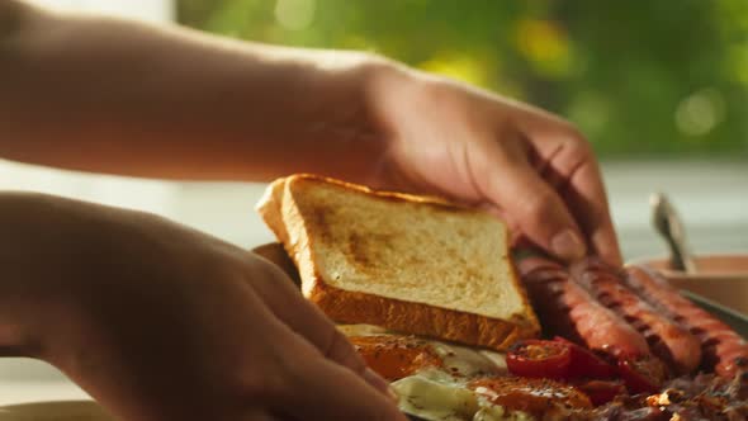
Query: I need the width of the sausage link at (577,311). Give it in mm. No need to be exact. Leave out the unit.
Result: 21
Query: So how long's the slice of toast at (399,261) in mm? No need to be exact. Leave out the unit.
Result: 135
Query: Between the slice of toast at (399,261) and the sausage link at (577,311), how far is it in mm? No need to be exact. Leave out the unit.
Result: 88
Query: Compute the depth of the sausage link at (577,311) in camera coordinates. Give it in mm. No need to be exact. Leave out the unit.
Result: 697
